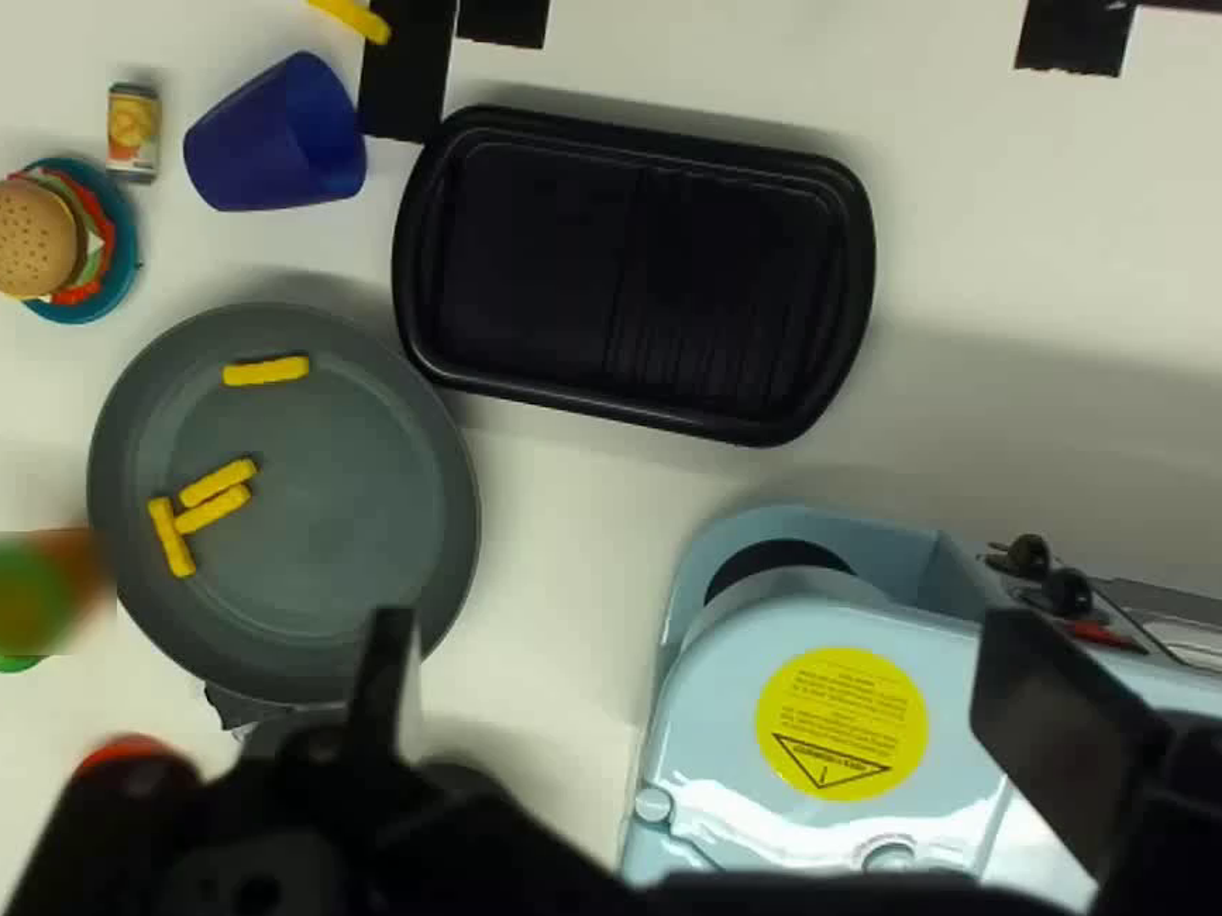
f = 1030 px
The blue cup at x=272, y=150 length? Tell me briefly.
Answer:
Looks like 97 millimetres.
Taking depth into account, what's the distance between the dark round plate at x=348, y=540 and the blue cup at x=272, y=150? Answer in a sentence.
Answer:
It's about 240 millimetres.
